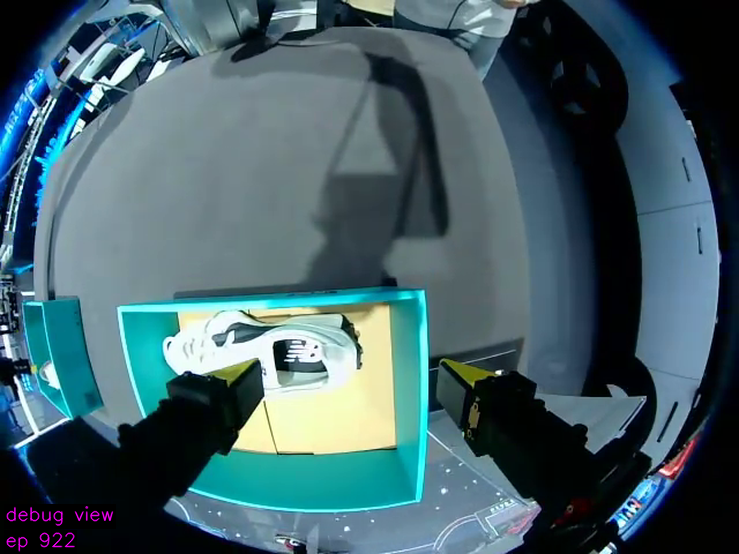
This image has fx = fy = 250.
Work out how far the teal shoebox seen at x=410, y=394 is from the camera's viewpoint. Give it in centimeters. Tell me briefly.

Around 26.2 cm.

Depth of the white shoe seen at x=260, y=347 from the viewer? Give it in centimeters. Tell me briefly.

Roughly 24.4 cm.

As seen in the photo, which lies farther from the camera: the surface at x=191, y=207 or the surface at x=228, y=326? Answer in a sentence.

The surface at x=191, y=207 is further.

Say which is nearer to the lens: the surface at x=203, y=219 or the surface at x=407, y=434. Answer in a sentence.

The surface at x=407, y=434 is closer to the camera.

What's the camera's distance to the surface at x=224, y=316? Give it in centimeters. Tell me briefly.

Somewhere near 30.1 cm.

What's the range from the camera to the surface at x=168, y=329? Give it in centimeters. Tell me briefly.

Somewhere near 29.4 cm.

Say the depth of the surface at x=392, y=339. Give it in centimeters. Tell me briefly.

Close to 34.8 cm.

